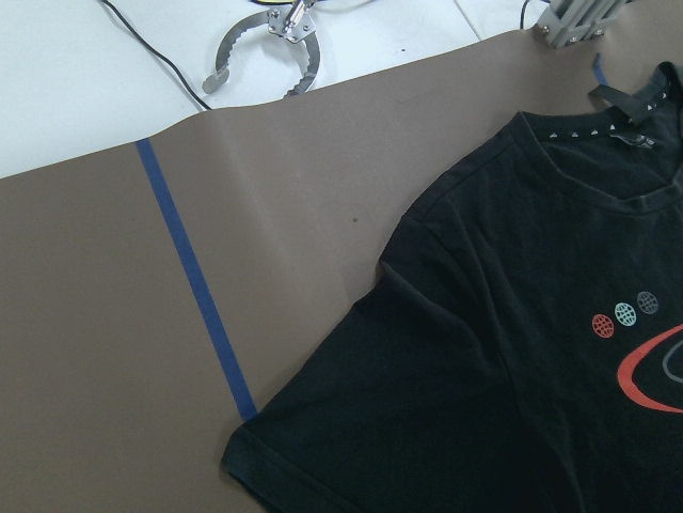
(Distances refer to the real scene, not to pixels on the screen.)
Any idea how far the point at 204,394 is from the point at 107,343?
6.9cm
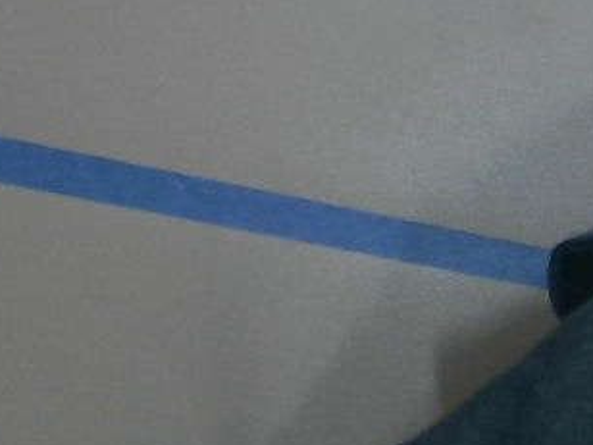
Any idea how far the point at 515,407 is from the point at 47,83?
12.4cm
